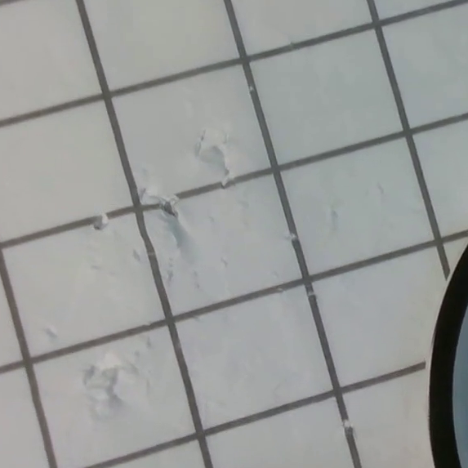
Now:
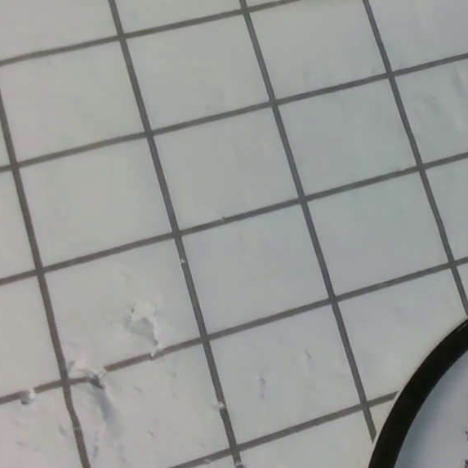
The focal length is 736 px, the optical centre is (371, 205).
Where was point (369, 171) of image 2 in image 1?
out of view
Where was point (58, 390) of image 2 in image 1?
[131, 216]
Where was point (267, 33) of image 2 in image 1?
out of view
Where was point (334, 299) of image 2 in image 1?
[409, 132]
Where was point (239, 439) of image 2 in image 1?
[312, 270]
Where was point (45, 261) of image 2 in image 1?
[111, 85]
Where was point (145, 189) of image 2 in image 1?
[210, 10]
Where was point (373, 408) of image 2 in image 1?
[447, 245]
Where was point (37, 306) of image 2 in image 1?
[106, 132]
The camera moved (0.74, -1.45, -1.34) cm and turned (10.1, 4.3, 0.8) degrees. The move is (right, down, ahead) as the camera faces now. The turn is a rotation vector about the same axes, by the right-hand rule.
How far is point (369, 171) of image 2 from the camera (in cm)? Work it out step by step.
Match in image 1: out of view, so can't triangulate
Estimated depth ≈ 27.8 cm
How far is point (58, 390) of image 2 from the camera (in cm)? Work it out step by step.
Match in image 1: (131, 216)
Lens distortion: small
With the camera's turn undone = (131, 216) rotated by (-10.1, -4.3, -0.8) degrees = (64, 354)
Disparity in y = 354 - 390 = -36 px
Pixels from centre = 354 - 205 = 149 px
Depth = (focal length · move down - pixels from centre · move ahead) / disparity = (736 · (-1.45) - 149 · (-1.34)) / (-36) = (-1067.2 - (-199.66)) / (-36) = -867.54 / (-36) = 24.1 cm
